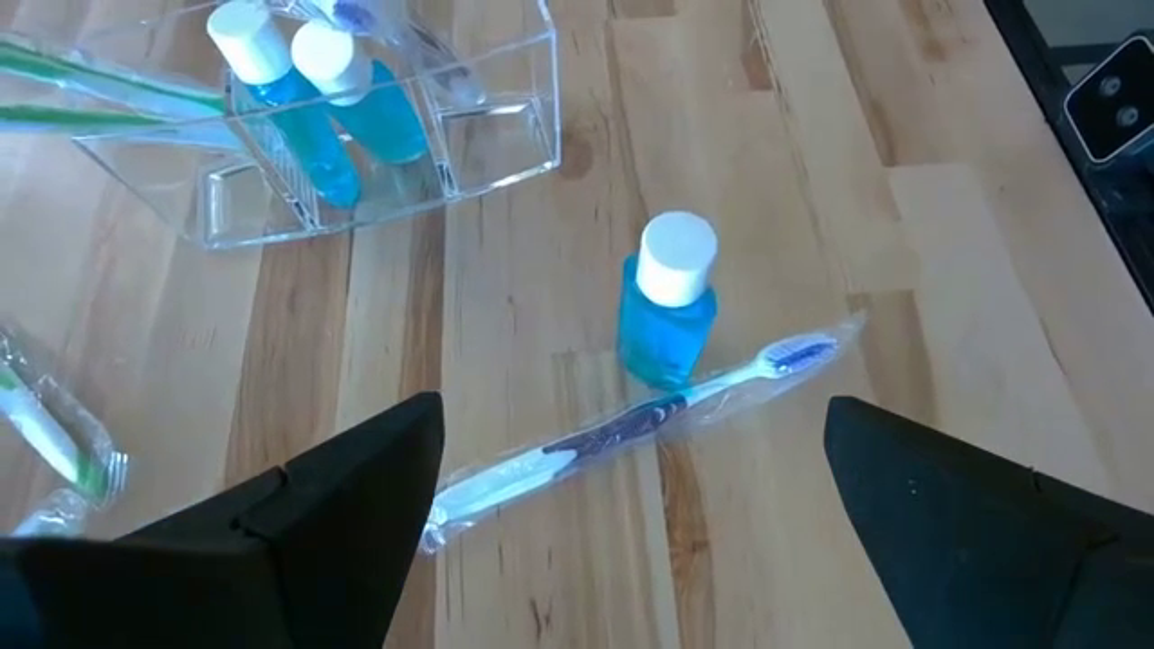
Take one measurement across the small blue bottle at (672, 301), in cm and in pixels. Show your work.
Physical span ~ 3.2 cm
Edge pixels: (622, 301), (714, 301)
Span in pixels = 714 - 622 = 92 px
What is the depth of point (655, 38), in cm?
34.4
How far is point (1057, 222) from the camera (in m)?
0.287
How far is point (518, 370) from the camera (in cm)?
26.1
